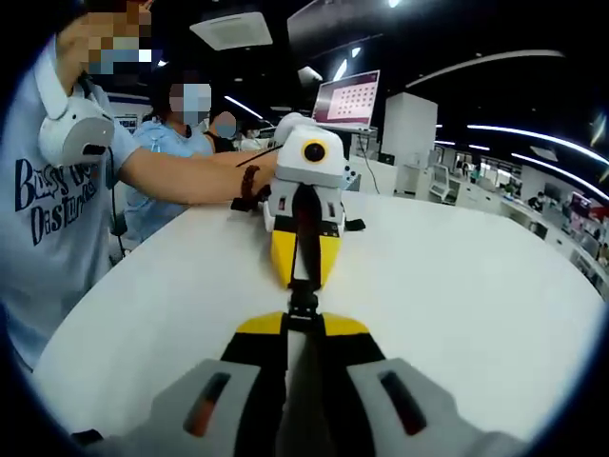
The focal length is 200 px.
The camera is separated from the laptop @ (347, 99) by 24.2 in.
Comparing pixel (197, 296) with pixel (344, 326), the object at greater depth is pixel (197, 296).
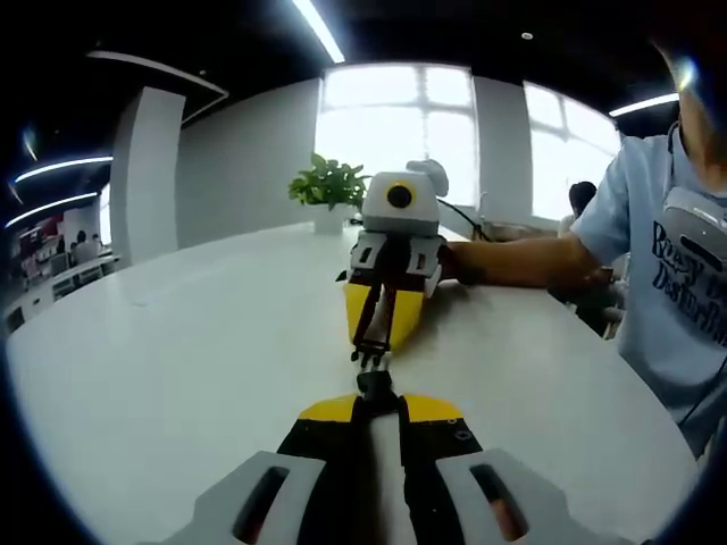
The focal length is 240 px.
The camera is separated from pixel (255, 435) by 3.9 in.
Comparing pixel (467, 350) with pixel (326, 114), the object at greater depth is pixel (326, 114).
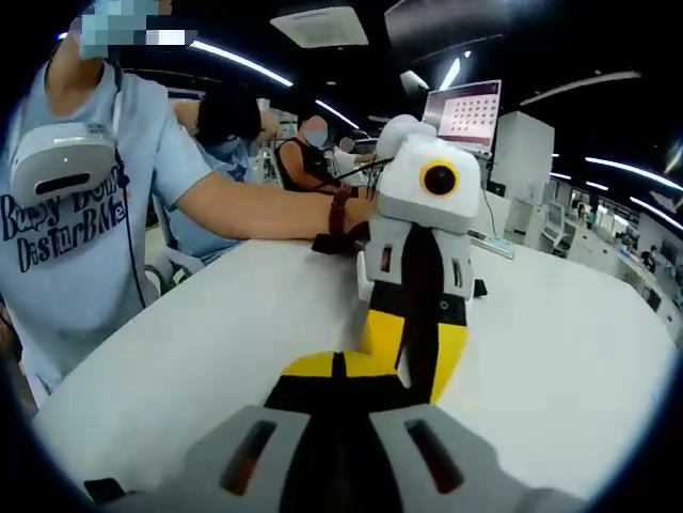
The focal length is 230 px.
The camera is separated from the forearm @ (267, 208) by 10.8 in.
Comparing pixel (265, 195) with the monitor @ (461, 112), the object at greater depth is the monitor @ (461, 112).
